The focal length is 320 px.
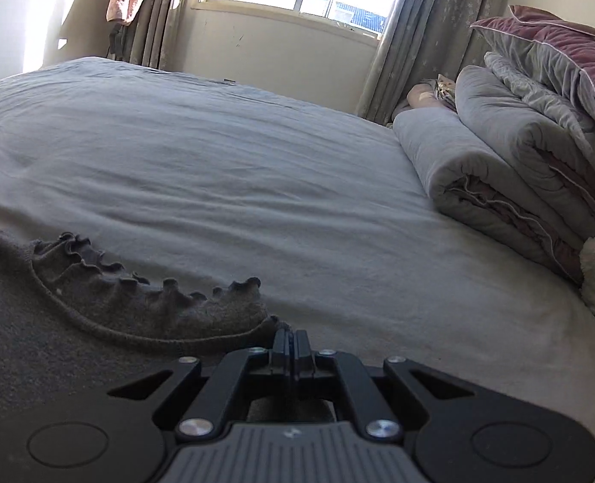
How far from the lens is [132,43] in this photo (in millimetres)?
1735

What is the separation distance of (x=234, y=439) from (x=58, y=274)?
149mm

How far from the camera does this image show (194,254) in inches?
8.72

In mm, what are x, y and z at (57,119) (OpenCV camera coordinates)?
(-404, -215, 398)

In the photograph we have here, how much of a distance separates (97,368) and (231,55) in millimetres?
2312

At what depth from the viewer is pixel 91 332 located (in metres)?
0.123

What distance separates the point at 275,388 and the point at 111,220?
0.207 metres

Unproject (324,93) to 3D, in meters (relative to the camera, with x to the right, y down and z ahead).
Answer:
(0.185, -1.016, 2.026)

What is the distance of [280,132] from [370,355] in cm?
49.5

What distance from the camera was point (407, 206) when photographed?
442mm

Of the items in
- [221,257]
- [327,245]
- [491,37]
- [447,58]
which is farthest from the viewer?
[447,58]

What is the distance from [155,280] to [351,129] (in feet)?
2.573

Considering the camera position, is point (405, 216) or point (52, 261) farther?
point (405, 216)

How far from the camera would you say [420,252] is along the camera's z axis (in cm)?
32.9

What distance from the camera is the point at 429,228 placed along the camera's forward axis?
1.282ft

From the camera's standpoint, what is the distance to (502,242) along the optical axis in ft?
1.494

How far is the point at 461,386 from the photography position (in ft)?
0.221

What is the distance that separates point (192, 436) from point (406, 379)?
0.178ft

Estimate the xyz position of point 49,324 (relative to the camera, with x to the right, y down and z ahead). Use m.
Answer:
(-0.133, 0.042, 0.128)

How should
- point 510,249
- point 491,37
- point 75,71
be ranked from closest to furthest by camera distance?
1. point 510,249
2. point 491,37
3. point 75,71

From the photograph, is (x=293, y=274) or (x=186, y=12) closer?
(x=293, y=274)

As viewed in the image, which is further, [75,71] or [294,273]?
[75,71]

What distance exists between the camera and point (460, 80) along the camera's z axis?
752 mm
